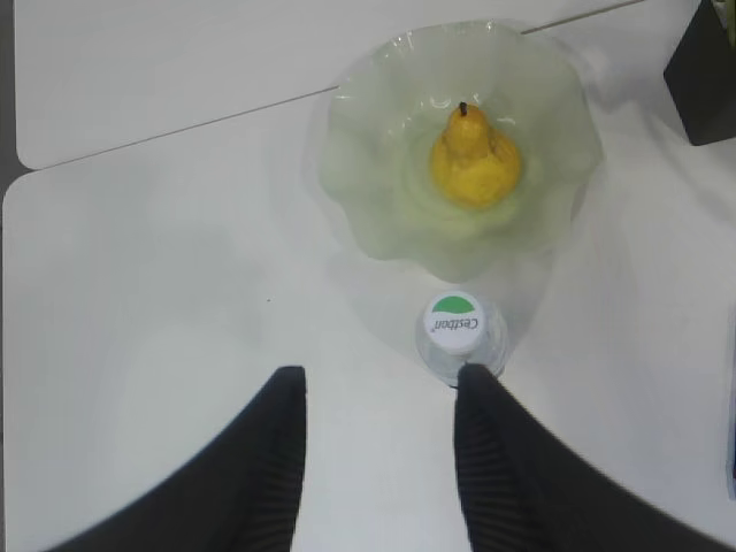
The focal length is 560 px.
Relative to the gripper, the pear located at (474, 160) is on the right.
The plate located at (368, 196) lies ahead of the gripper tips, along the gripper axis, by 0.36 m.
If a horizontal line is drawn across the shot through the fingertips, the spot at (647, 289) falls above it.
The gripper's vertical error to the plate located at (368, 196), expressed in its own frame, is 0.05 m down.
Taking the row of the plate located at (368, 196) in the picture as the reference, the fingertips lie below it.
